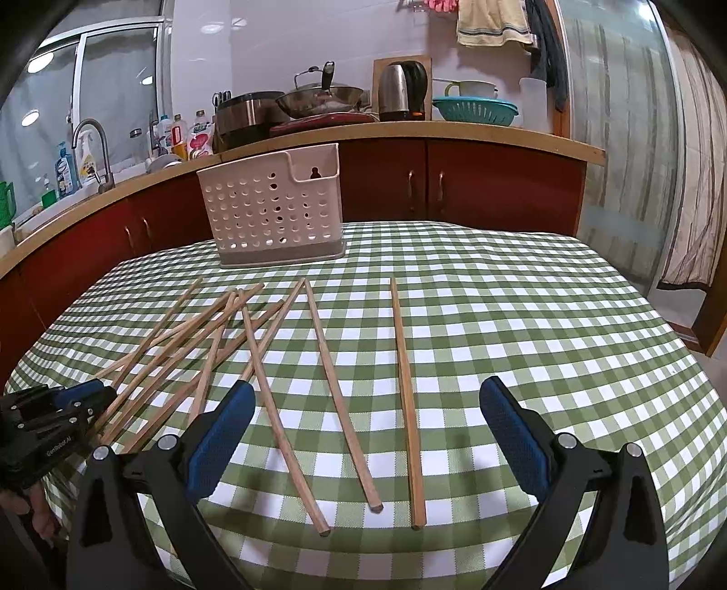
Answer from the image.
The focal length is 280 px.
Prompt: The point at (236, 213) — depth? Roughly is fine.
Response: about 31 cm

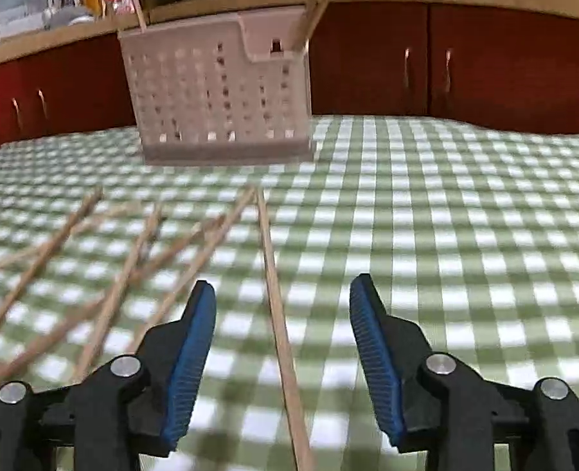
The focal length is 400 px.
Prompt: The point at (211, 28) — depth? Roughly is fine.
Response: about 30 cm

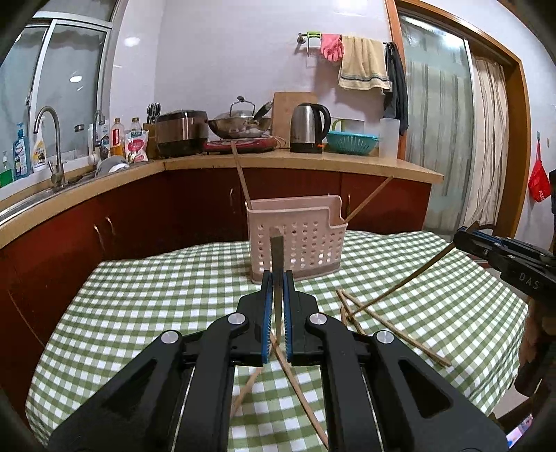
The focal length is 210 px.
Prompt: The point at (173, 65) — depth? Roughly is fine.
Response: about 110 cm

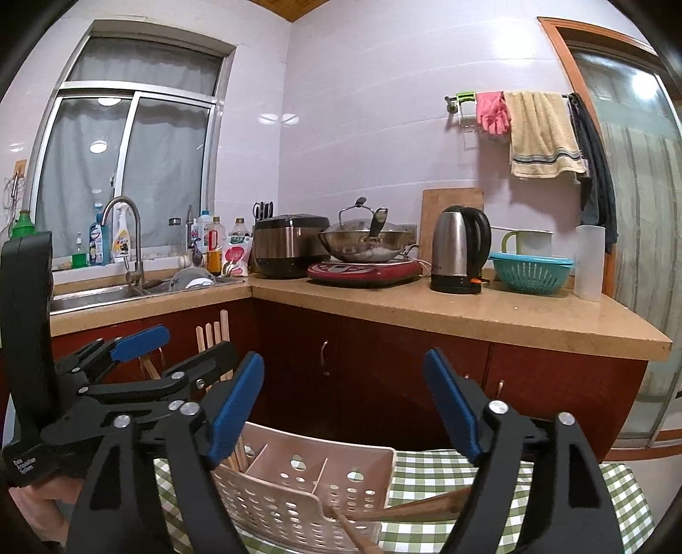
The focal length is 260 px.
Prompt: The point at (276, 152) — depth? Roughly is fine.
Response: about 150 cm

